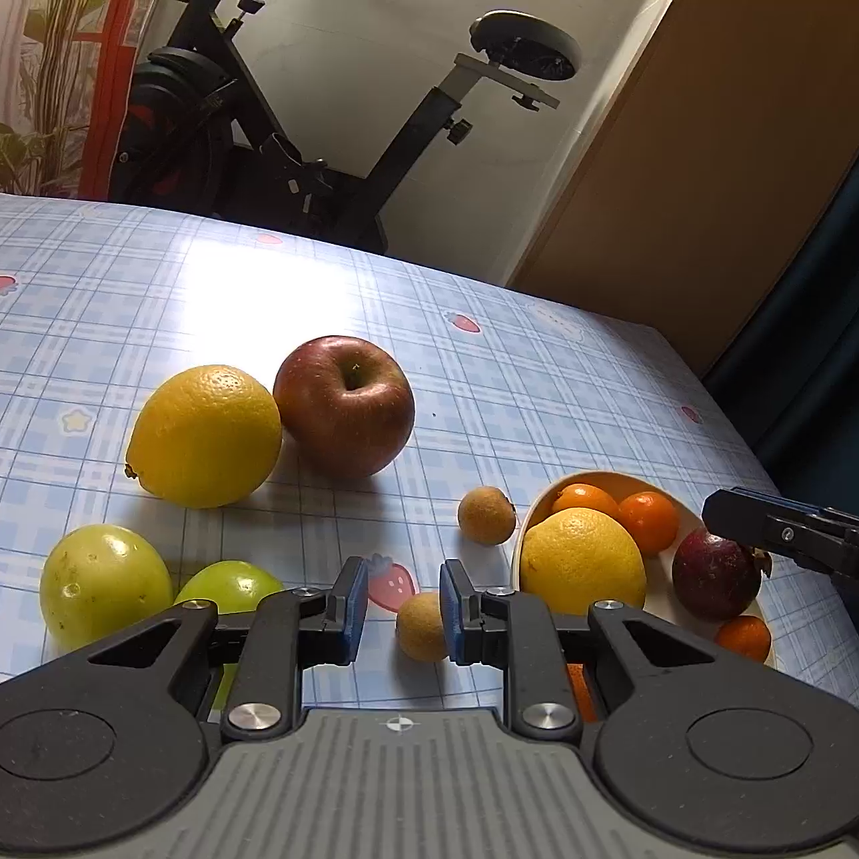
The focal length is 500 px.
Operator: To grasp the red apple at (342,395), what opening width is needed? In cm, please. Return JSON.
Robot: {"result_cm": 5.4}
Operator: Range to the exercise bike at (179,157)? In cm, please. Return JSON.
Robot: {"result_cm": 86.2}
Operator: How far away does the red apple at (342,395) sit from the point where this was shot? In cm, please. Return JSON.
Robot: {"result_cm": 19.5}
